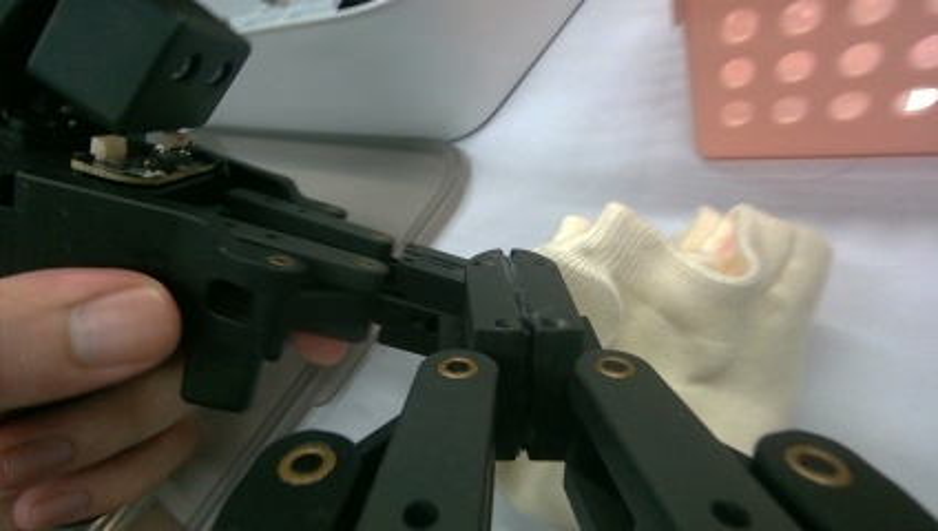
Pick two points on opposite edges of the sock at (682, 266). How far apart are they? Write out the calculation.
Actual span ≈ 5.1 cm
Edge pixels: (608, 206), (802, 364)
Span in the image = √((802 - 608)² + (364 - 206)²) = 250 px
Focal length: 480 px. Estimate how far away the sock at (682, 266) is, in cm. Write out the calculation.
Distance from the camera = focal length × actual span / span in the image = 480 × 5.1 / 250 = 9.8 cm
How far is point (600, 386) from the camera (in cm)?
6.8
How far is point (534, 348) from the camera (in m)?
0.077
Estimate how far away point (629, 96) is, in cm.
22.6
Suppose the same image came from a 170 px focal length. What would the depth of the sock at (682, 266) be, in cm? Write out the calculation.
Distance from the camera = focal length × actual span / span in the image = 170 × 5.1 / 250 = 3.5 cm
